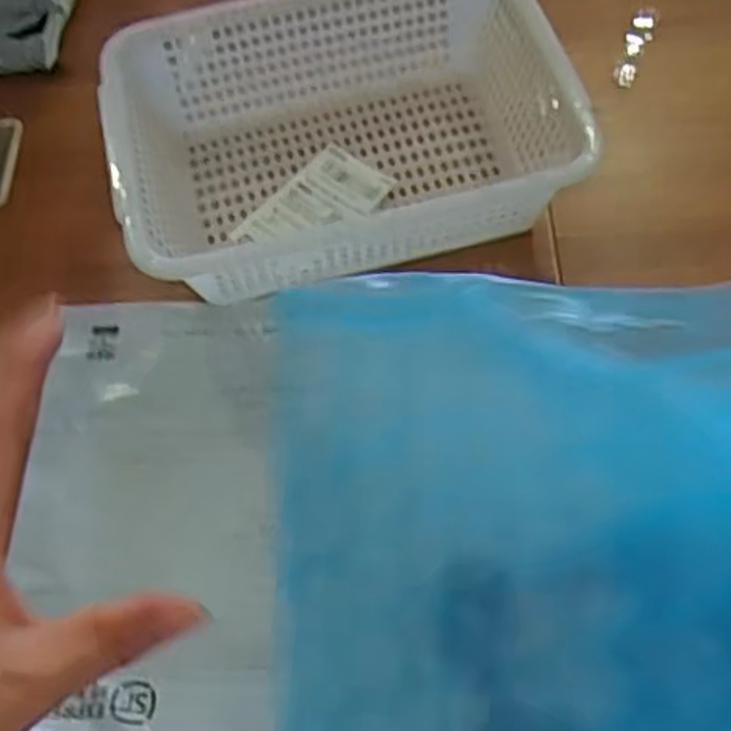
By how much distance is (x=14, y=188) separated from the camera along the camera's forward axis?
2.626ft

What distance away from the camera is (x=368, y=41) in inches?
31.19

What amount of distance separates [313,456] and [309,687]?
0.347 ft

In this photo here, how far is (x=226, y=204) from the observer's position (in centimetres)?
76.5

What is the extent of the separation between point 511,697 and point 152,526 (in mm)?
338

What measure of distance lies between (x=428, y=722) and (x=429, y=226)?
16.18 inches

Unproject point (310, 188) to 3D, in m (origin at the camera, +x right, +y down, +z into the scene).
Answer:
(-0.047, -0.151, 0.764)

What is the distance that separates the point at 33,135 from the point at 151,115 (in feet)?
0.52

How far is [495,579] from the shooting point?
35.0 cm

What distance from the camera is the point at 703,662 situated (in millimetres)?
296

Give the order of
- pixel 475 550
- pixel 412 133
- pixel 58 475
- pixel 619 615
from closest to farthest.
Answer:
pixel 619 615 → pixel 475 550 → pixel 58 475 → pixel 412 133

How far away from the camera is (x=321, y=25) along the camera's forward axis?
778mm

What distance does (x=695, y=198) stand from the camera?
2.552 feet

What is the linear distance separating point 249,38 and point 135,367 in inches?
12.02

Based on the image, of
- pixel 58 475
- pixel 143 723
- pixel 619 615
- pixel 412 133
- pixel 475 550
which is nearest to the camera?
pixel 619 615

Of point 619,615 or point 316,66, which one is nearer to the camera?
point 619,615

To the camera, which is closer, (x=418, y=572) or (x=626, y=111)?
(x=418, y=572)

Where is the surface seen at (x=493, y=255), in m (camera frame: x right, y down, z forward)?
(0.102, -0.087, 0.716)

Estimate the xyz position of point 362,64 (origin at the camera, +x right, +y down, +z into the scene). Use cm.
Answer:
(-0.3, -27.0, 80.4)

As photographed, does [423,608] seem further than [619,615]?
Yes

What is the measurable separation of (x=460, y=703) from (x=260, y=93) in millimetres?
598

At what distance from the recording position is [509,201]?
692 millimetres

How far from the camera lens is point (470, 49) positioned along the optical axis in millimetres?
783
